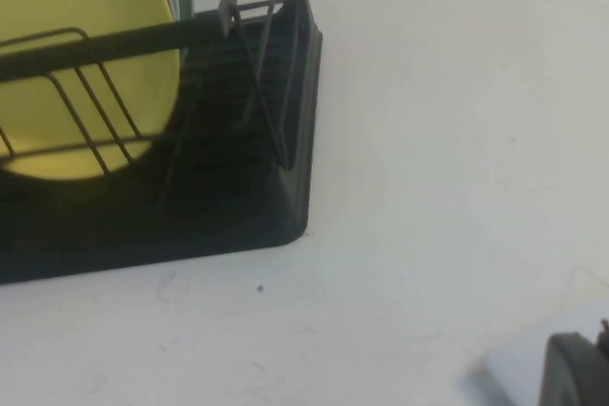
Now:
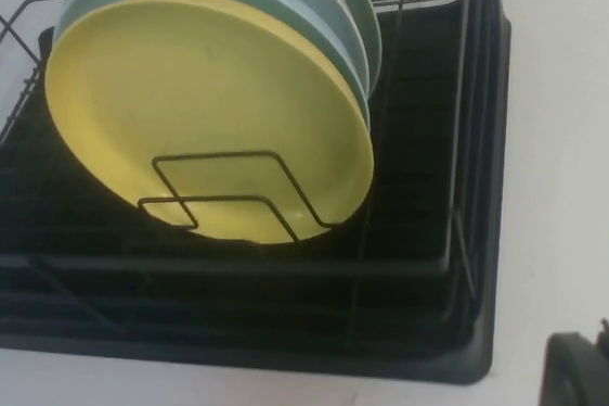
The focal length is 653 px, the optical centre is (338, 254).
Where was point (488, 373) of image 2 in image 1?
[303, 234]
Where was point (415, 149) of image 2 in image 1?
[234, 85]
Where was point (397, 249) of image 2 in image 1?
[213, 140]
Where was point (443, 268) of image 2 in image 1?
[248, 117]
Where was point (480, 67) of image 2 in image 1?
[290, 33]
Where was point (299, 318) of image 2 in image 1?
[115, 205]
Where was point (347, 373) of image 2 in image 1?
[166, 259]
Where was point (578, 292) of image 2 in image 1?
[383, 172]
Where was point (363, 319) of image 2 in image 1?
[179, 190]
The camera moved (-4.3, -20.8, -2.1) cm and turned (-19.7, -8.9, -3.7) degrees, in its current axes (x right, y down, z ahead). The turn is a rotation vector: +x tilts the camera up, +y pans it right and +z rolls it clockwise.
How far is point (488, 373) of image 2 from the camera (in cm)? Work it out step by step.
Same point in image 1: (303, 234)
Lens distortion: small
Without the rotation = (303, 234) rotated by (19.7, 8.9, 3.7) degrees = (416, -3)
Shift in y = -3 - 373 = -376 px
Pixels from centre = -3 - 254 = -257 px
Depth = (focal length · move down - pixels from centre · move ahead) / shift = (653 · (-20.8) - (-257) · (-2.1)) / (-376) = (-13582.4 - 539.7) / (-376) = -14122.1 / (-376) = 37.6 cm
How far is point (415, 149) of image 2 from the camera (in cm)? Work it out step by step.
Same point in image 1: (234, 85)
Lens distortion: small
Without the rotation = (234, 85) rotated by (19.7, 8.9, 3.7) degrees = (349, -190)
Shift in y = -190 - 149 = -339 px
Pixels from centre = -190 - 254 = -444 px
Depth = (focal length · move down - pixels from centre · move ahead) / shift = (653 · (-20.8) - (-444) · (-2.1)) / (-339) = (-13582.4 - 932.4) / (-339) = -14514.8 / (-339) = 42.8 cm
